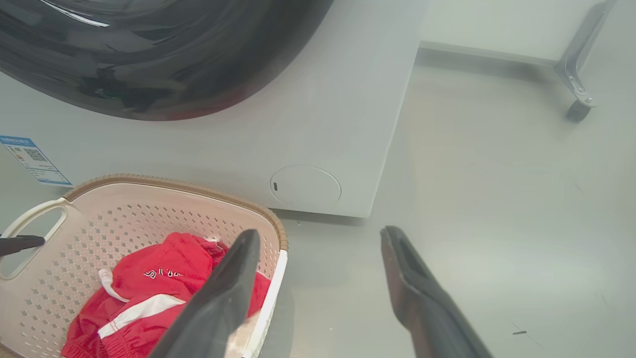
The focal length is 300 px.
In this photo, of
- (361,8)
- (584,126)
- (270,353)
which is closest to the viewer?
(361,8)

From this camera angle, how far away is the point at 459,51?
82.6 cm

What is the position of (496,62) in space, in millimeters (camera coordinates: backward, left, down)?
(-835, -473, -308)

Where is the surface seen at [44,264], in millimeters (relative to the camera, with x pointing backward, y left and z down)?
(-332, 315, 98)

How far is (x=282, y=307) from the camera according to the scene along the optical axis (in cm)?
39.5

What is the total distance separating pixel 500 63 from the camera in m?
0.836

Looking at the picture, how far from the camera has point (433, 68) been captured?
80.2 cm

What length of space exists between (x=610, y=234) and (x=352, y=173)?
42.6cm

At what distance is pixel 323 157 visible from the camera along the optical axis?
1.216 ft

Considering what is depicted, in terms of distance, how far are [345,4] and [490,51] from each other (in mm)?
719

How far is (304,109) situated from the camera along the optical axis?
32.6cm

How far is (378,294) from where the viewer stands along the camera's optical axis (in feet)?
1.348

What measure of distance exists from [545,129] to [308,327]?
2.144 ft

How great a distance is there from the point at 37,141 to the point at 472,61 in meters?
0.933

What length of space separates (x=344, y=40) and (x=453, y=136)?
0.454 metres

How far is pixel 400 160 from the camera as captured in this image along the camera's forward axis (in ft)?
1.938

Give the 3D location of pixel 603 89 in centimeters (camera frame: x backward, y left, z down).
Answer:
(-76.1, -70.8, -22.3)

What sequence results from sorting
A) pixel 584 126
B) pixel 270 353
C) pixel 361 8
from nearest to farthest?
pixel 361 8 < pixel 270 353 < pixel 584 126

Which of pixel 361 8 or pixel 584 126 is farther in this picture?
pixel 584 126

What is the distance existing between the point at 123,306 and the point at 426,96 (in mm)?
705

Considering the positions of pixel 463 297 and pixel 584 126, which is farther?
pixel 584 126

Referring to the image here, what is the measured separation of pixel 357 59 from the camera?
0.284m
